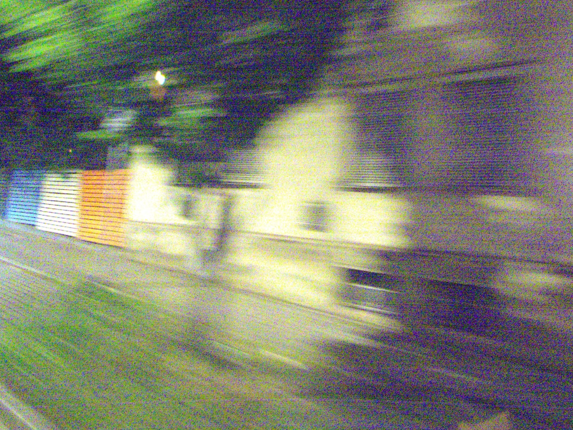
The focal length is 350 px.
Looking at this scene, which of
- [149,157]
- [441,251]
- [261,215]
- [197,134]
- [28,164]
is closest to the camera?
[149,157]

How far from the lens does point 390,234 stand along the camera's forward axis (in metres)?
5.22

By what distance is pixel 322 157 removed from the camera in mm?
5835

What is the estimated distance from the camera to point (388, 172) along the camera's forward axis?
18.0 feet

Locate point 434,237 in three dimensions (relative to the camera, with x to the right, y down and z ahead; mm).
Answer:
(2054, 294, 4943)

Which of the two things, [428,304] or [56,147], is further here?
[56,147]

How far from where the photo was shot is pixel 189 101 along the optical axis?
2793mm

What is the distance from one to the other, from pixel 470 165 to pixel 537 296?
1796mm

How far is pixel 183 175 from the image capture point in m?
3.04

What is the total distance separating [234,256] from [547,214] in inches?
185

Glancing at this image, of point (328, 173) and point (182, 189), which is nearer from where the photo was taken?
point (182, 189)

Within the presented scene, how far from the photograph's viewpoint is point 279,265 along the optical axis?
19.8 feet

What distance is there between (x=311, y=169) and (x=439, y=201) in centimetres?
203

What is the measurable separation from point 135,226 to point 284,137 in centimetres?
414

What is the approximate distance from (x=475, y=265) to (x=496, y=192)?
935mm

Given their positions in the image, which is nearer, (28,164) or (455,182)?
(455,182)

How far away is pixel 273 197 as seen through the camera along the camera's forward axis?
6.29 meters

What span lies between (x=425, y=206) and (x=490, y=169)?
0.93m

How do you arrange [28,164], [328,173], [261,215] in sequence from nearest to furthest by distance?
[328,173] < [261,215] < [28,164]

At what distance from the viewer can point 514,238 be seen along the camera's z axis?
448 cm

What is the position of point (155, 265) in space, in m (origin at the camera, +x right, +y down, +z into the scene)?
(-2.85, 1.05, 7.58)

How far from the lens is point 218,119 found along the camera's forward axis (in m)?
2.87

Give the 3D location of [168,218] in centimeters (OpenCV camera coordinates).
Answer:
(-255, 7, 757)
